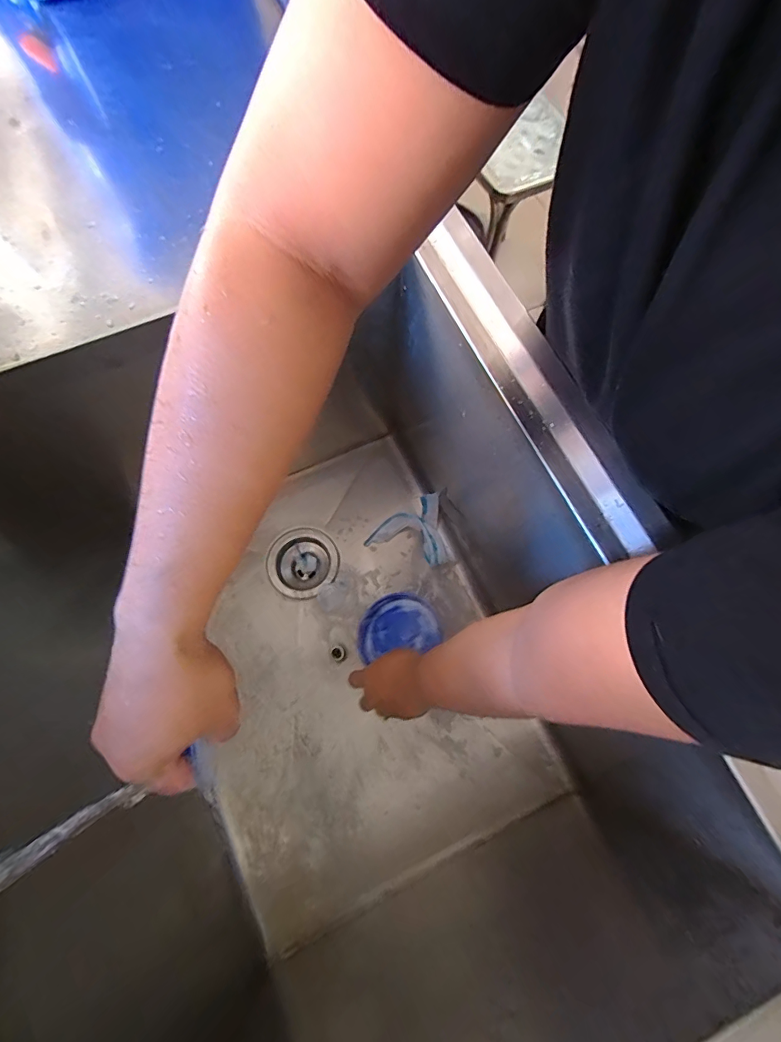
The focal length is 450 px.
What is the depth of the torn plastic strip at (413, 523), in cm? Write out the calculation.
Edges: (364, 545), (446, 545)
Actual span ≈ 12.7 cm
Apparent span = 446 − 364 = 82 px
Distance = focal length × actual span / apparent span = 450 × 12.7 / 82 = 69.7 cm
